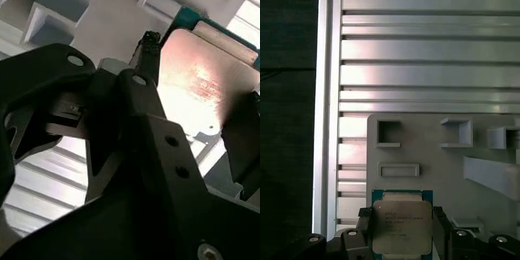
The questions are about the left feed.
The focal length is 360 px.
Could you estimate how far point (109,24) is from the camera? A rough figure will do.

Approx. 12 in

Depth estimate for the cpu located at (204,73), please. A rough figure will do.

Approx. 6 in

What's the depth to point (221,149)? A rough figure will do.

Approx. 15 in

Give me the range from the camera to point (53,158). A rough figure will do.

Approx. 16 in

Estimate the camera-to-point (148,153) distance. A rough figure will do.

Approx. 3 in

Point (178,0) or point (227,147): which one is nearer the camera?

Point (227,147)

